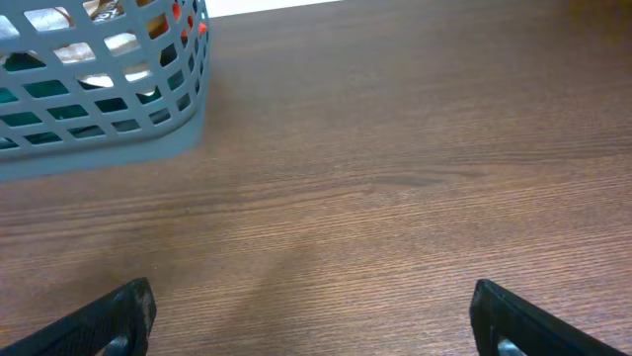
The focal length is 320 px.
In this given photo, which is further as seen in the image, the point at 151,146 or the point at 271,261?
the point at 151,146

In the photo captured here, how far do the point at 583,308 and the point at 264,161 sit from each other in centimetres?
26.1

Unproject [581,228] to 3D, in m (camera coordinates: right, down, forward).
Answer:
(0.199, 0.038, 0.236)

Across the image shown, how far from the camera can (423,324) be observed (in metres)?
0.20

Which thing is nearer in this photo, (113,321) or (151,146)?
(113,321)

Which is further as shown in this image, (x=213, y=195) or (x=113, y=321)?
(x=213, y=195)

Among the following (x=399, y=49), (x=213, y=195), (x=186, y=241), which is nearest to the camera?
(x=186, y=241)

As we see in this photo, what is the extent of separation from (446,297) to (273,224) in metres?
0.14

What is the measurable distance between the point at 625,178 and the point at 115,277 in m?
0.41

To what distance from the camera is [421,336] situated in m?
0.20

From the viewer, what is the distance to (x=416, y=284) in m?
0.22

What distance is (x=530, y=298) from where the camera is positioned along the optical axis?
20.7cm

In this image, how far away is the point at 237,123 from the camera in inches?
13.75

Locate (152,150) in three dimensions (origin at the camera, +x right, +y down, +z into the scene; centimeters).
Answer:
(-15.4, -2.6, 30.6)

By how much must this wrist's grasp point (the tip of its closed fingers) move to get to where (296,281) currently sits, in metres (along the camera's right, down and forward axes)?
(-0.011, 0.038, 0.132)

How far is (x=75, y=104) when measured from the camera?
245 mm

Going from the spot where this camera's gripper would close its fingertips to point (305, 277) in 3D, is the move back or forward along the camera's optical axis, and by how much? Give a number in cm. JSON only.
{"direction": "forward", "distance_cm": 13.3}

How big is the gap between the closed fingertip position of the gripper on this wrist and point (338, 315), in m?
0.13

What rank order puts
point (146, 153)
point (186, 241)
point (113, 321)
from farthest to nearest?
point (146, 153), point (186, 241), point (113, 321)

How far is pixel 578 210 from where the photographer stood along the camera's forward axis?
0.25 m

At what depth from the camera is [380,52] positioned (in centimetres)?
42.5

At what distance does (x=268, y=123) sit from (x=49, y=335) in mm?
298

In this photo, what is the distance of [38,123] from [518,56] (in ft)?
1.67

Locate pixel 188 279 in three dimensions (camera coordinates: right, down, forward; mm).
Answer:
(-91, 74, 233)

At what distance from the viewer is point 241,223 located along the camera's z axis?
26.2 cm

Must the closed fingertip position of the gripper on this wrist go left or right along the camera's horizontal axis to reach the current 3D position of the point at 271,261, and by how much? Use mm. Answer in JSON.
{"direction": "left", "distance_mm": 31}

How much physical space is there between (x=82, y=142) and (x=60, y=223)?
7.3 cm
